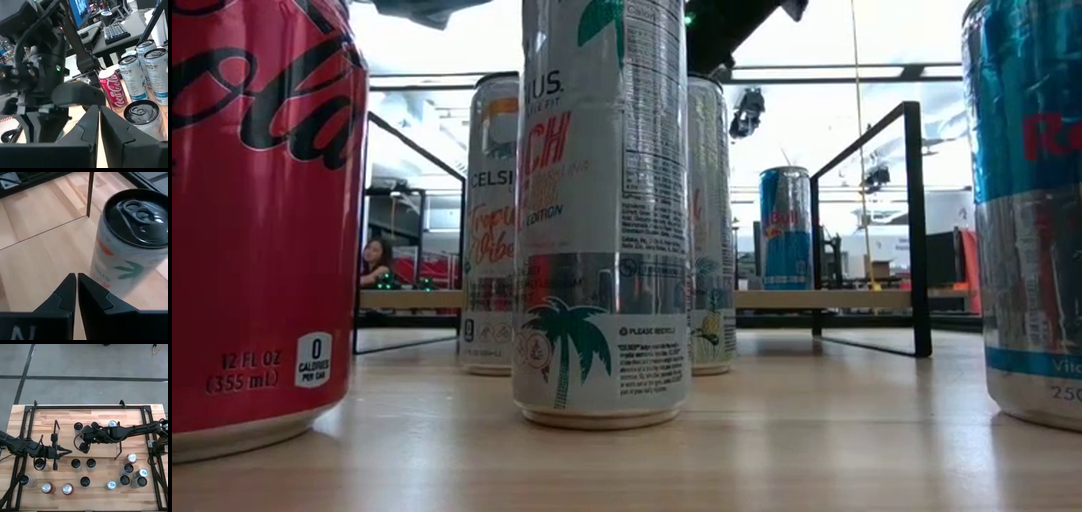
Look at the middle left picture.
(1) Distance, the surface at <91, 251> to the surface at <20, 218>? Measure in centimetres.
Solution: 21.6 centimetres
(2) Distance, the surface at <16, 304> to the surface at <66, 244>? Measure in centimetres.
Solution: 13.3 centimetres
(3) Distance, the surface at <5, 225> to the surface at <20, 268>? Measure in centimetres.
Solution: 16.4 centimetres
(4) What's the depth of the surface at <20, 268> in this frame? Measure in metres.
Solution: 0.250 metres
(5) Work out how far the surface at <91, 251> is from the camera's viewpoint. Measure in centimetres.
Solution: 27.4 centimetres
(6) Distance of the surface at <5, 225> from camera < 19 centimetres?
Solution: no
